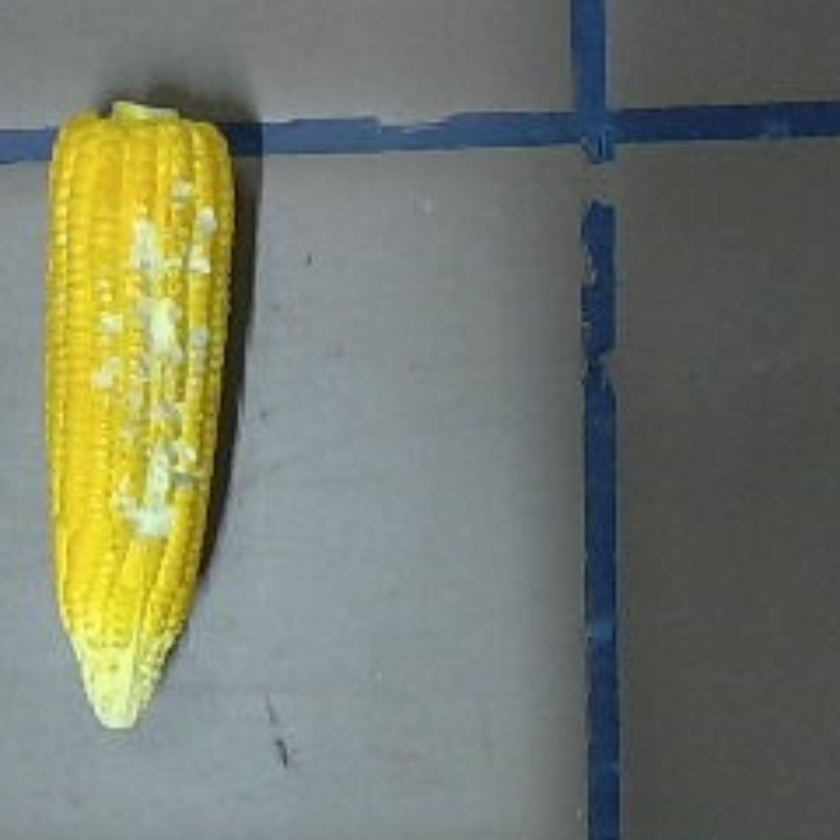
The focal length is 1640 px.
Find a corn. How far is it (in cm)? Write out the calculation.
Position in the image: (141, 176)
Endpoints: (123, 726), (144, 111)
Apparent size = sqrt((144 - 123)^2 + (726 - 111)^2) = 615 px
Actual size ≈ 17.4 cm
Depth = focal length * actual size / apparent size = 1640 * 17.4 / 615 = 46.4 cm
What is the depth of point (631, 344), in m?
0.483
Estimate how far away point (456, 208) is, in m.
0.474
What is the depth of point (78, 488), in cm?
44.6
